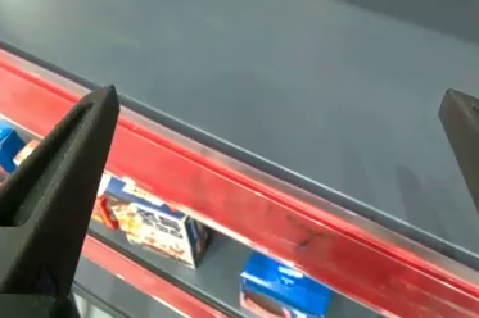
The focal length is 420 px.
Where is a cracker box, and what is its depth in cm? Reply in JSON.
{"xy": [284, 295], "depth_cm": 44.6}
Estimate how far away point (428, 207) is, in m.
0.214
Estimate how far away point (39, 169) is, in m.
0.090
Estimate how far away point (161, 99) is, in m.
0.249
